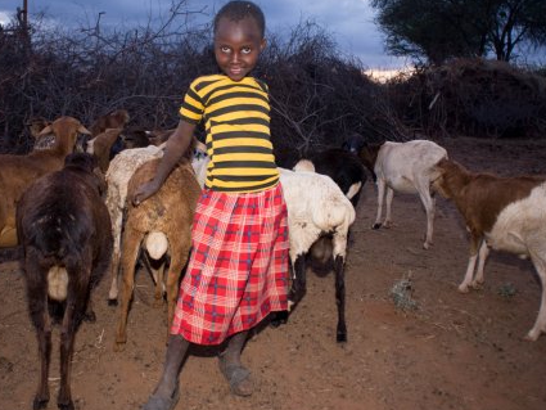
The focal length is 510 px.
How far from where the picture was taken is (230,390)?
3.75 metres

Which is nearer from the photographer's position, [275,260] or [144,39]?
[275,260]

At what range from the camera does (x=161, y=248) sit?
3704 millimetres

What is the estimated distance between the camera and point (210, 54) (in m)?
11.0

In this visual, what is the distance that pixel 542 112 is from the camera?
743 inches

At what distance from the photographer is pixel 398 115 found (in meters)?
17.8

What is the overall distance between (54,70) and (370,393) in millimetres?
9808

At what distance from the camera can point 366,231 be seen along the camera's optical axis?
808 cm

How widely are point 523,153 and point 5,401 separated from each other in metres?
15.2

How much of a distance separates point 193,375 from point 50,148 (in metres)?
2.50

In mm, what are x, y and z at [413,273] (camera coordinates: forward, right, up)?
(6290, 1610, -782)

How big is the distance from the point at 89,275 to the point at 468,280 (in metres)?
4.11

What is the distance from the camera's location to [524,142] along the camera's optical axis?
1754cm

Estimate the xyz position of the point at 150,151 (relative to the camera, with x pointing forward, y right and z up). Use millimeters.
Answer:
(5190, -1282, 565)

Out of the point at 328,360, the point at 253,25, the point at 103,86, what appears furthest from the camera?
the point at 103,86

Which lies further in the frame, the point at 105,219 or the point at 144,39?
the point at 144,39

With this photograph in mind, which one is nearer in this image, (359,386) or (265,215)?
(265,215)

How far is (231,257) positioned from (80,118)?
27.8ft

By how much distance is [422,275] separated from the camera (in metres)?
6.24

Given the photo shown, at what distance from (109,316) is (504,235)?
3788mm

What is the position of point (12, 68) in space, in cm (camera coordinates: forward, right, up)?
(1052, -581, 303)

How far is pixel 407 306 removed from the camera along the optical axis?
513 centimetres

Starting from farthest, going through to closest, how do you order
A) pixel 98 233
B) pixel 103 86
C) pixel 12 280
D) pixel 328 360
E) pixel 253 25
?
1. pixel 103 86
2. pixel 12 280
3. pixel 328 360
4. pixel 98 233
5. pixel 253 25
